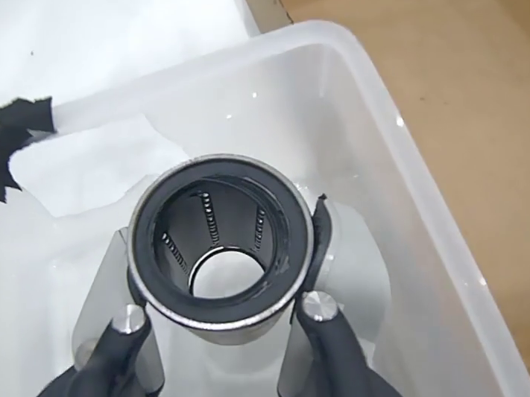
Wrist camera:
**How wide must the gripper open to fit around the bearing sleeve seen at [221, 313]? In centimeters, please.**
5.3 centimeters

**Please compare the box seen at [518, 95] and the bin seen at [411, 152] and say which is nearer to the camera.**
The bin

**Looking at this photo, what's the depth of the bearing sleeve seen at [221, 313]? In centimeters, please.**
9.4 centimeters

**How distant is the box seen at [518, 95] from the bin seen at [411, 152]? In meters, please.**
0.166 meters

